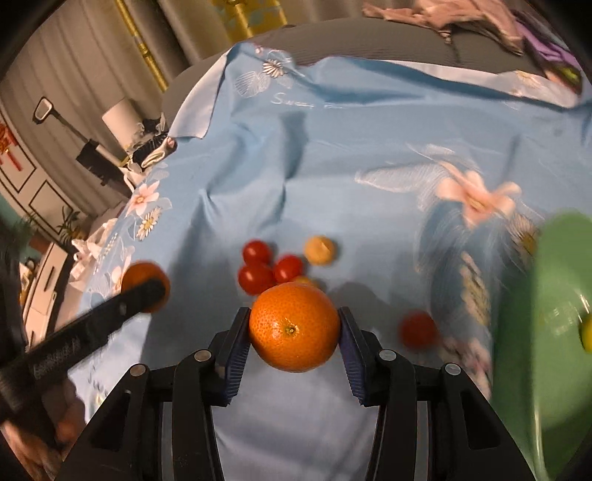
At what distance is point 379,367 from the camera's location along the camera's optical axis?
7.1cm

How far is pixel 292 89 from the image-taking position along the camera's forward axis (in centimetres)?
39.0

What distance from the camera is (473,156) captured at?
210mm

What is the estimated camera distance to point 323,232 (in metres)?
0.223

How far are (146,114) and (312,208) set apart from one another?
1.206 m

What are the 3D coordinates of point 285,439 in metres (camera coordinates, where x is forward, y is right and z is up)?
(0.127, -0.007, -0.136)

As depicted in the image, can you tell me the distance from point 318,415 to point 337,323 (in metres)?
0.091

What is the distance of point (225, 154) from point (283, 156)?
167mm

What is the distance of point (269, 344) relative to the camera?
0.303ft

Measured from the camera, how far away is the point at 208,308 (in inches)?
8.35

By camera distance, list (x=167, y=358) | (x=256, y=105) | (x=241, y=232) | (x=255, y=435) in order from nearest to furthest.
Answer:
(x=255, y=435) < (x=167, y=358) < (x=241, y=232) < (x=256, y=105)

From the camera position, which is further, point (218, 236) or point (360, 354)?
point (218, 236)

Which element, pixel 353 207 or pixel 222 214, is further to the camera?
pixel 222 214

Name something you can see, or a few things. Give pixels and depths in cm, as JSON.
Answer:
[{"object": "brighter orange", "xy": [295, 326], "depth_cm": 9.2}, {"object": "small yellow fruit", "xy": [319, 249], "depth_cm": 19.1}]

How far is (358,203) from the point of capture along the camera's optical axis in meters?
0.213

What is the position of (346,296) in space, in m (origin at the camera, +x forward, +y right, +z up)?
(0.182, 0.042, -0.035)

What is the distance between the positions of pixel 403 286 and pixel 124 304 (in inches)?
7.94

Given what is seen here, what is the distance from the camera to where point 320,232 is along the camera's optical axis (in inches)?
8.83
